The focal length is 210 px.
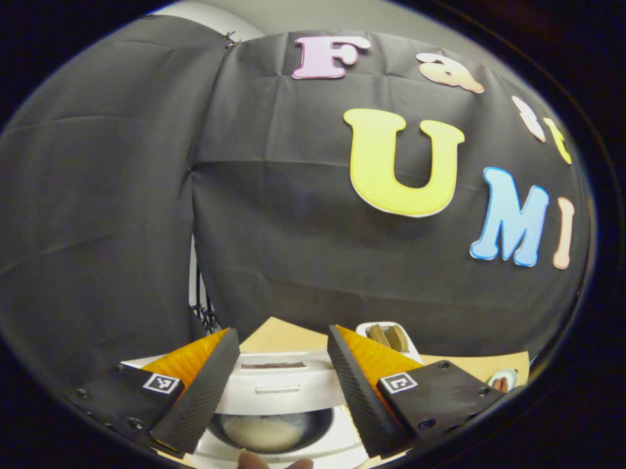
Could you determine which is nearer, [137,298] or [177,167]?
[137,298]

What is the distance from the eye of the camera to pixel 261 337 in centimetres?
59.9

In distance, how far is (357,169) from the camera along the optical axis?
0.538m

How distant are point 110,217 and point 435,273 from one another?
0.970 meters

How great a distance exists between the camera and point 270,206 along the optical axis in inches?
24.74

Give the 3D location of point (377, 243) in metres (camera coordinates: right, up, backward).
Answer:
(0.184, -0.030, -0.573)

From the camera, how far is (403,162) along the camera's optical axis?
1.675 feet

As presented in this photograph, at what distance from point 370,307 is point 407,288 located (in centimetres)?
13.9

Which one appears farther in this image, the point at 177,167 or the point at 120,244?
the point at 177,167

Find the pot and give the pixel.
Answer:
[270, 432]

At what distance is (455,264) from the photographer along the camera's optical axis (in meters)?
0.517

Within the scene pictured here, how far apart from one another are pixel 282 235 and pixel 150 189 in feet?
1.533

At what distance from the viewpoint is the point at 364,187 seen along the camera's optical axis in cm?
54.1

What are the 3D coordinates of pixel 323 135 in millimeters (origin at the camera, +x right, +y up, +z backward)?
(41, 331, -550)

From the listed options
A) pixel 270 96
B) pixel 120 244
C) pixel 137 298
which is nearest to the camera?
pixel 120 244

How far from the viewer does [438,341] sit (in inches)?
23.45

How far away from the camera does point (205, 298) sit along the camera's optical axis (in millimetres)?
846

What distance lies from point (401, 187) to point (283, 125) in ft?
1.356
